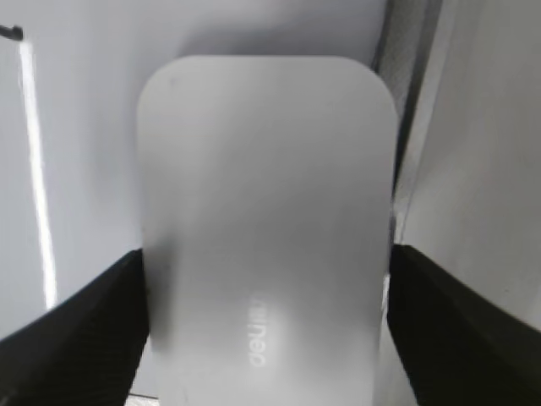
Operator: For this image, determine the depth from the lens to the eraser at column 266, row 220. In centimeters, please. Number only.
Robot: 10.0
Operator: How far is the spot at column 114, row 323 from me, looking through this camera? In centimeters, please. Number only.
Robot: 9.4
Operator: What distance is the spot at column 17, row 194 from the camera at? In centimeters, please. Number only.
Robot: 14.6
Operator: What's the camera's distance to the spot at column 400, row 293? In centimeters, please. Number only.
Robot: 11.0
